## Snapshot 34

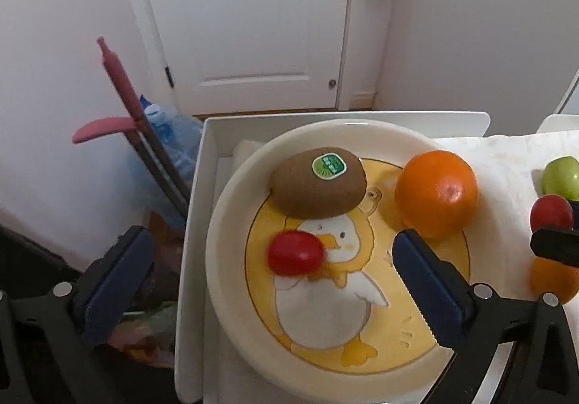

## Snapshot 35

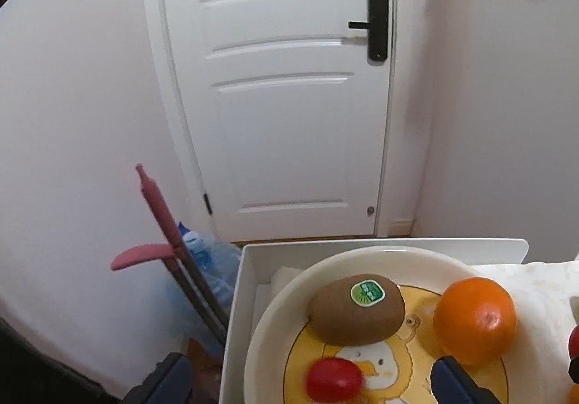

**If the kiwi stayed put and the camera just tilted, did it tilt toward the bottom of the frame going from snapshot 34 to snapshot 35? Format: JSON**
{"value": "no"}

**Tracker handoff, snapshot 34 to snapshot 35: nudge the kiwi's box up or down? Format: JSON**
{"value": "down"}

